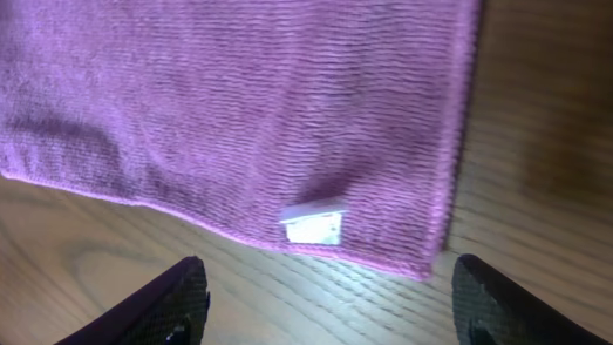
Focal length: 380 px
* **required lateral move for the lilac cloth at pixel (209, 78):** left
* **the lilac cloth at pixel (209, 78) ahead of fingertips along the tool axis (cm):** 7.4
